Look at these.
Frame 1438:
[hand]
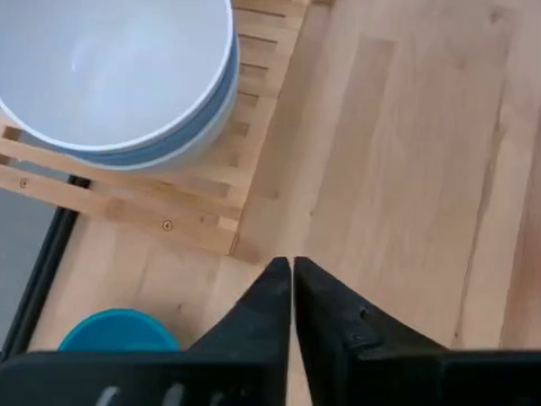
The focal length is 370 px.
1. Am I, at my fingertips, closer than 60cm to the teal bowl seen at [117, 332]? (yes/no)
Yes.
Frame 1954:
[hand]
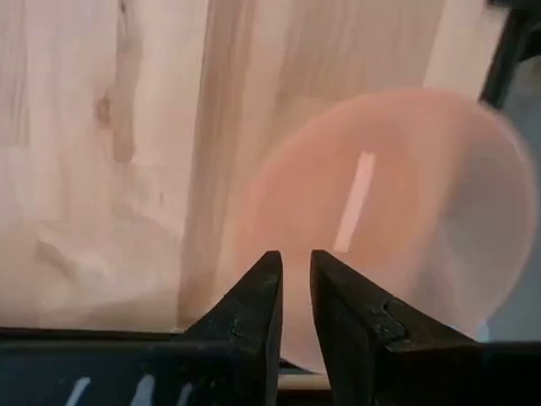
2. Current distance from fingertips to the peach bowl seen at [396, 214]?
17.9cm away.
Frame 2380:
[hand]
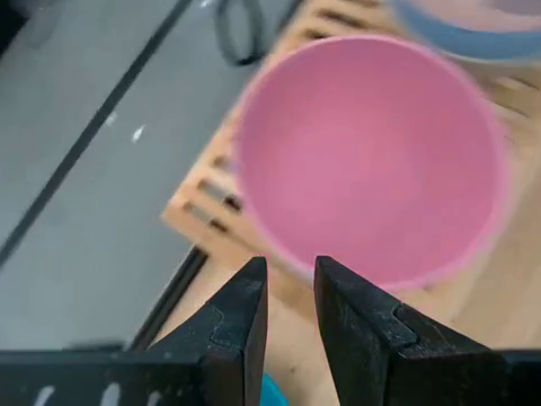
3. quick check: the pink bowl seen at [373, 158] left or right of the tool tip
That's right.
